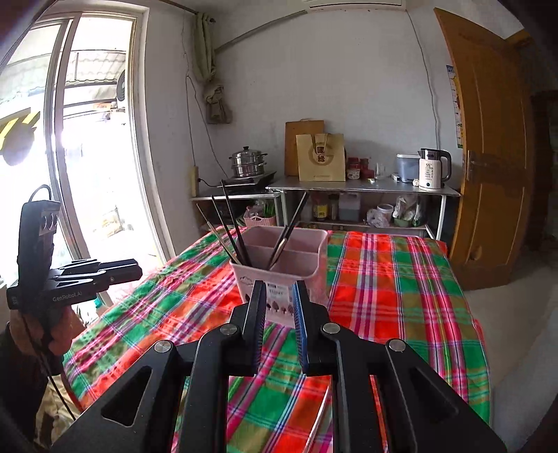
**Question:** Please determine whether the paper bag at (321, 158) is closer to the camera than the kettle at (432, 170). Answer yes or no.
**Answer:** no

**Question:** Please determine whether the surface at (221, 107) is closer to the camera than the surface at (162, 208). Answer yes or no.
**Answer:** no

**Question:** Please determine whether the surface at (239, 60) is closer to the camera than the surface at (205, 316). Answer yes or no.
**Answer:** no

